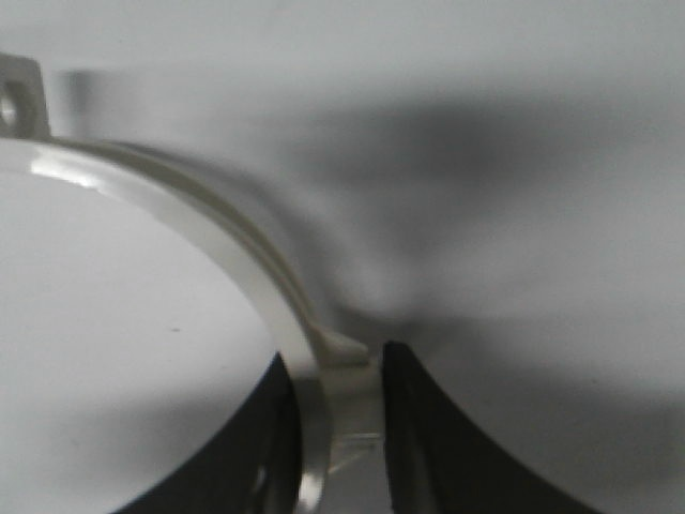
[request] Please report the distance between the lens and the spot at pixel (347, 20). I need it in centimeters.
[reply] It's about 12.3 centimeters away.
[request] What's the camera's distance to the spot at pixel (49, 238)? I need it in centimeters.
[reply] I'd estimate 12.9 centimeters.
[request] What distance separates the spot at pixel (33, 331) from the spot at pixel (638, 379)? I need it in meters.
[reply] It comes to 0.150 meters.
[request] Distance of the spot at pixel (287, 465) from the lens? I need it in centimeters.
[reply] Somewhere near 7.1 centimeters.
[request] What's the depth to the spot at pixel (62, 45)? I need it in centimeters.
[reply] 12.3 centimeters.
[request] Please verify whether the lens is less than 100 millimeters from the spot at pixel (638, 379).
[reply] No
